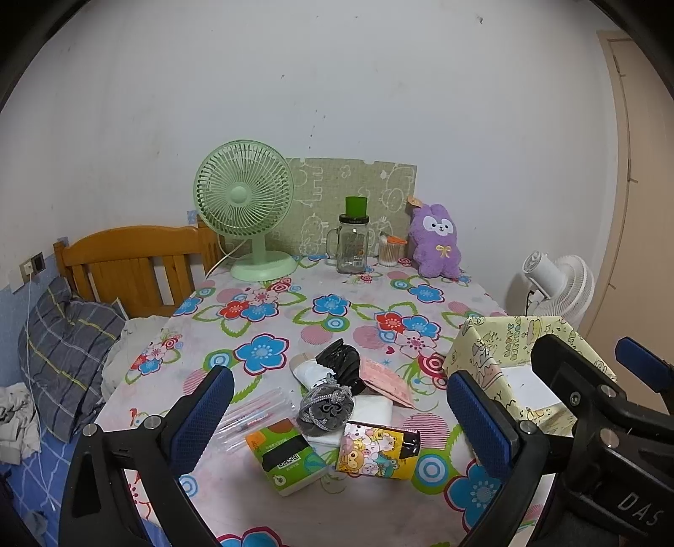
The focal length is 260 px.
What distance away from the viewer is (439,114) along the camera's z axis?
22.70 inches

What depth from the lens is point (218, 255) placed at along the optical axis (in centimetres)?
71.3

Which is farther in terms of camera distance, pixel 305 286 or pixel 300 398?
pixel 305 286

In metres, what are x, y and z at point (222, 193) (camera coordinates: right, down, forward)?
(-0.234, -0.201, 0.452)

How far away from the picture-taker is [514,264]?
2.621 ft

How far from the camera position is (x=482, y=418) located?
75 mm

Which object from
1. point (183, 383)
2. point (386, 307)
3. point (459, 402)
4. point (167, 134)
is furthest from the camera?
point (167, 134)

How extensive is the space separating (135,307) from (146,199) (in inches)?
16.63

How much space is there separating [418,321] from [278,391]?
0.282 meters

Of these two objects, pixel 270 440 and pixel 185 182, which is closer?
pixel 270 440

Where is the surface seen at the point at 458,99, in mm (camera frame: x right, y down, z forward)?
(351, -578, 548)

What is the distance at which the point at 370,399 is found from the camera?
273 millimetres

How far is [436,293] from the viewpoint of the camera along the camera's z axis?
570 millimetres

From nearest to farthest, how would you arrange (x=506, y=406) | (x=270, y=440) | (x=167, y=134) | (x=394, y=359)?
(x=506, y=406)
(x=270, y=440)
(x=394, y=359)
(x=167, y=134)

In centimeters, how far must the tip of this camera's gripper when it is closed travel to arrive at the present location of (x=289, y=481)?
14.6

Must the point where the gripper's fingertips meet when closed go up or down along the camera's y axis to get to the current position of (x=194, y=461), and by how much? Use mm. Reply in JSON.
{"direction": "down", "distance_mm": 23}

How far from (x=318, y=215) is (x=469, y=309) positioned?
47.4cm

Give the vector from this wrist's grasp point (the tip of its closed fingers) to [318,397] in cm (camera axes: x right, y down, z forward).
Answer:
(-1.9, 5.8, 8.9)

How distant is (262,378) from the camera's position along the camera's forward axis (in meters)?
0.326

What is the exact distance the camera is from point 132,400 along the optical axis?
250 mm

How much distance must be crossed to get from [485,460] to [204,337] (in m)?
0.431

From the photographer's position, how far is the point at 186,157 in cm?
59.7

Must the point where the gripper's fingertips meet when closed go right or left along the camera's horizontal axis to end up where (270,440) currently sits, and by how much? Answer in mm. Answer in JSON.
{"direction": "left", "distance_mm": 67}

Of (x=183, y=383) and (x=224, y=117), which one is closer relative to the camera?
(x=183, y=383)

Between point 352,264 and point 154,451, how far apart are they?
1.966 feet

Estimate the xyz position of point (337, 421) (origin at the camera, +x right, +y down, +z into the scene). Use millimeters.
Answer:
(-2, 114, 214)

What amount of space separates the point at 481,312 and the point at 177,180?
2.961 feet
